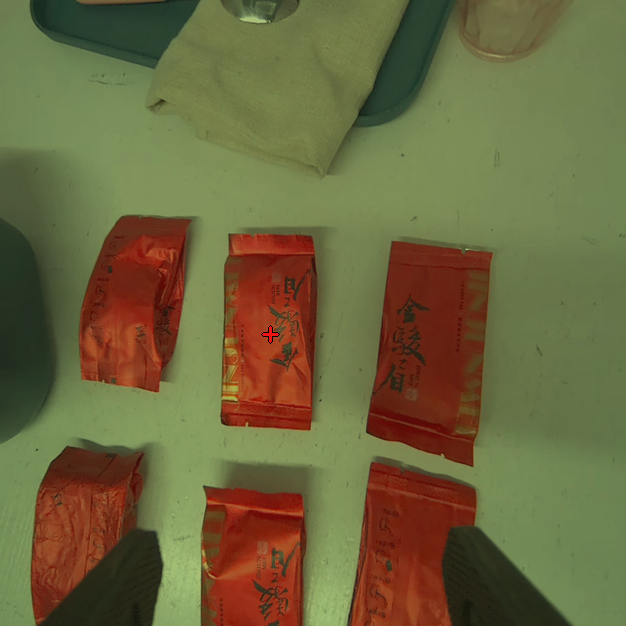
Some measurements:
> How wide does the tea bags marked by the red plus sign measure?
0.052 meters.
